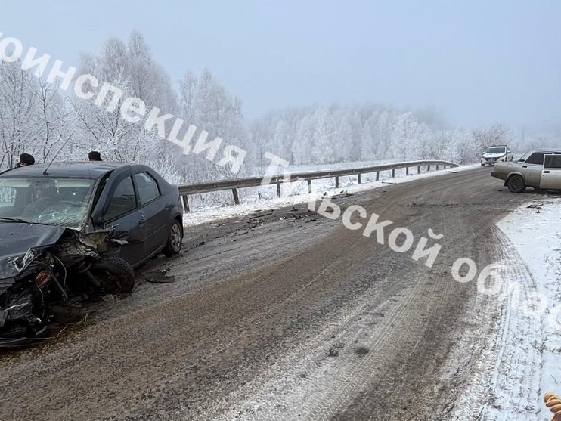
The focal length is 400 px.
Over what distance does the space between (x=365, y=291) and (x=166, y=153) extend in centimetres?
2554

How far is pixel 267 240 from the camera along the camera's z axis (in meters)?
7.68

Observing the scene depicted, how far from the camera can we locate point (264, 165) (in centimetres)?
5674

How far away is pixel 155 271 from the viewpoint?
5.78m

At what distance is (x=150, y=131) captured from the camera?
21.2 m

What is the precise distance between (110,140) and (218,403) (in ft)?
52.7

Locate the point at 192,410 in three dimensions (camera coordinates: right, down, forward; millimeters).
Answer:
(-586, 1344, 2586)

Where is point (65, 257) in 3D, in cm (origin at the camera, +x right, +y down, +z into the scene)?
(-212, 49, 406)

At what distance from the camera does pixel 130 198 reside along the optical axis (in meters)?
5.56

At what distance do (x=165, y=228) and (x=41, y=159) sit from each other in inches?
400

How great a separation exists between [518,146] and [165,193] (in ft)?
292

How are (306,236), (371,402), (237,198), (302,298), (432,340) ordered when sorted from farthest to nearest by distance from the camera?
(237,198), (306,236), (302,298), (432,340), (371,402)

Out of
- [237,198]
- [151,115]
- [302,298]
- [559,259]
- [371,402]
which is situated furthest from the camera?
[151,115]

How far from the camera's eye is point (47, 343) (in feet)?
11.8

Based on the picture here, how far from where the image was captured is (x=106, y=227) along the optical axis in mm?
4698

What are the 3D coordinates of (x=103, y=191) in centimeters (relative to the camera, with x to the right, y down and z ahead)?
(-211, -19, 501)

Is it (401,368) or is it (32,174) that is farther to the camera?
(32,174)

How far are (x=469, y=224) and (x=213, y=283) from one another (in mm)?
6396

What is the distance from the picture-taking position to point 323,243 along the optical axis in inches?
287

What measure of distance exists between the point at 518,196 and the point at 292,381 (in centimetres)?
1322

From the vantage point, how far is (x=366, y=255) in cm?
643

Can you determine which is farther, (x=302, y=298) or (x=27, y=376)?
(x=302, y=298)

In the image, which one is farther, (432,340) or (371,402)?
(432,340)
